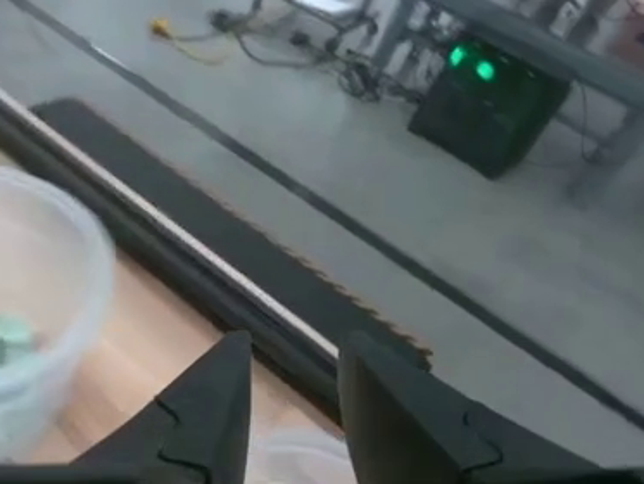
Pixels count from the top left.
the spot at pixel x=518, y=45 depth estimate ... 2.327 m
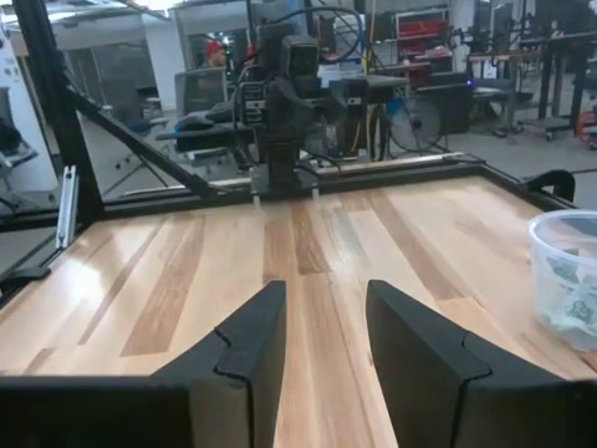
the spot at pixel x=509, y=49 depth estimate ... 4.193 m
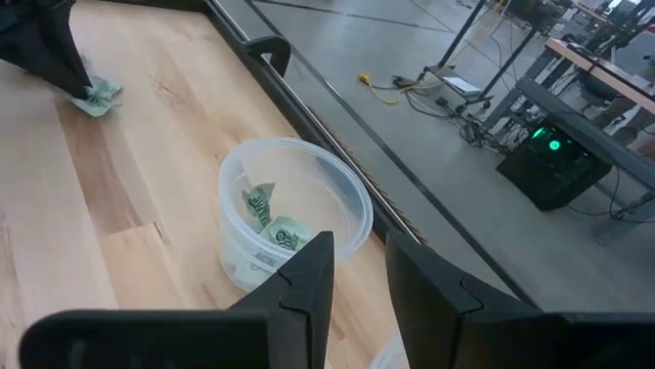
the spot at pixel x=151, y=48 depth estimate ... 0.411 m
